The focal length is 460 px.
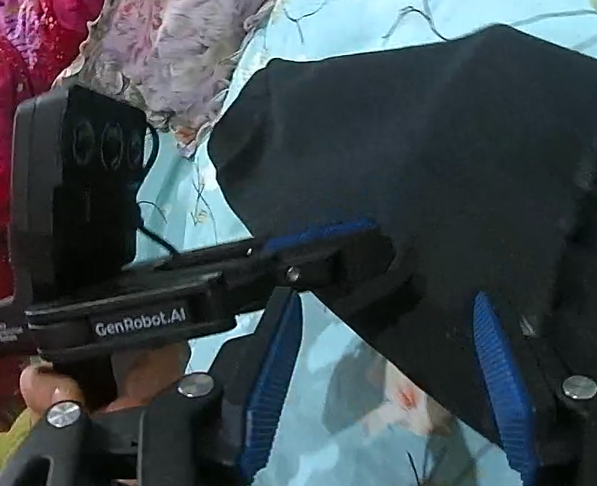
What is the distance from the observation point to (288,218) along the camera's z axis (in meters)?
0.292

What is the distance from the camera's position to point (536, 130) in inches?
6.30

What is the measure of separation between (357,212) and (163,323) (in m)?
0.124

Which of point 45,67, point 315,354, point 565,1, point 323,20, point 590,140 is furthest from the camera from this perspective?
point 45,67

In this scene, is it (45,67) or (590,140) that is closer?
(590,140)

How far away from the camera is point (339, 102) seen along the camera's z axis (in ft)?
0.909

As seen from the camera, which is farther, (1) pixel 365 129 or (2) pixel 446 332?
(1) pixel 365 129

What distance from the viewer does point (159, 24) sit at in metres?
0.521

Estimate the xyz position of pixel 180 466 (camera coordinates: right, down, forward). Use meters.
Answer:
(-0.020, 0.035, 0.065)

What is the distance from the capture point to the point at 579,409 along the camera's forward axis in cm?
6.6

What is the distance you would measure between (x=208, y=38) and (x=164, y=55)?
0.061 metres

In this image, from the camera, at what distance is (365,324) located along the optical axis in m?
0.220

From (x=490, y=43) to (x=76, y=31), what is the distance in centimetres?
55.8

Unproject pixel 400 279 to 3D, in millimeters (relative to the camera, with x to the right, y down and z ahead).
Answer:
(46, 17, 205)

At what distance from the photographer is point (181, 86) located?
0.536 m

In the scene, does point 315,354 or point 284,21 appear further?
point 284,21

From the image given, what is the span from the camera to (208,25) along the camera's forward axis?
504 millimetres

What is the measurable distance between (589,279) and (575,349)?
2.5 centimetres

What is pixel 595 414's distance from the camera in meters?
0.064

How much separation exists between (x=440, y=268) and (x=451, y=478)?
0.093m

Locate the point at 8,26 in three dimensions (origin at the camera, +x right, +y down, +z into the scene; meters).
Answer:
(-0.460, -0.297, 0.546)

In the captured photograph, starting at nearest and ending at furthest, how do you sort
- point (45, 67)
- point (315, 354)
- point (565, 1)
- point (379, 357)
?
point (565, 1) < point (379, 357) < point (315, 354) < point (45, 67)

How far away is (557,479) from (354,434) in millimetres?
178
